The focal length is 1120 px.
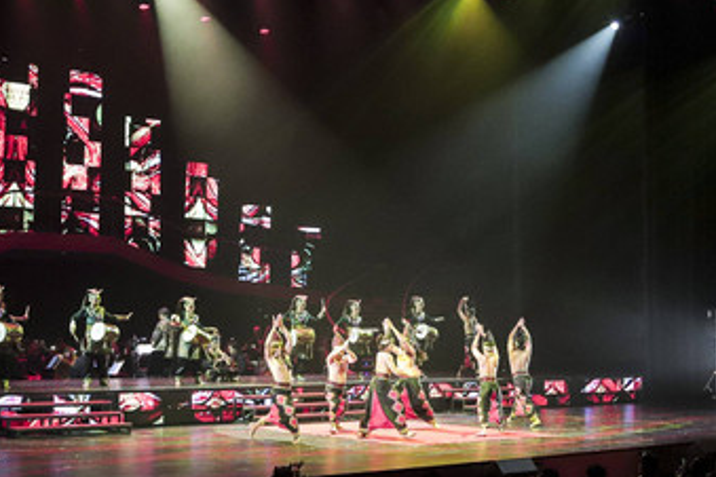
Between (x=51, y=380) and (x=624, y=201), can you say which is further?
(x=624, y=201)

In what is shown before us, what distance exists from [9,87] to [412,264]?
7.66m

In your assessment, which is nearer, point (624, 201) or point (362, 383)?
point (362, 383)

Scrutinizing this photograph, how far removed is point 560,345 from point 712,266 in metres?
3.06

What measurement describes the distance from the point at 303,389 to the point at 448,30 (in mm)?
6786

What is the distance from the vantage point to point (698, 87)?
1831cm

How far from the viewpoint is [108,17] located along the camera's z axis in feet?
58.8

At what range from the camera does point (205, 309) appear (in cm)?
1979

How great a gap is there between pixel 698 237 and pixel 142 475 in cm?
1212

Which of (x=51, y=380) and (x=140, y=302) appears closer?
(x=51, y=380)

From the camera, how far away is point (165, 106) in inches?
746

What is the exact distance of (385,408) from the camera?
43.6 feet

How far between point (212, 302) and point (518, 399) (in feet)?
23.8

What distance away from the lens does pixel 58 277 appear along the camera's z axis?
18393 mm

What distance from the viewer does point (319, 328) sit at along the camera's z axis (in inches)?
817

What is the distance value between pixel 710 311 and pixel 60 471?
40.4 ft

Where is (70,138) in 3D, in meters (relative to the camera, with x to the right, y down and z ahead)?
(-4.61, -1.62, 18.32)

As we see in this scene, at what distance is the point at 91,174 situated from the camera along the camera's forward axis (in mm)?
18646

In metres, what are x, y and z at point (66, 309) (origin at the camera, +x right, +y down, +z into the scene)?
(-4.69, 1.13, 18.51)

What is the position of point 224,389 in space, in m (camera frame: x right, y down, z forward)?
(-1.76, 2.00, 15.15)

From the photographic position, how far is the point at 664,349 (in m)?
18.9
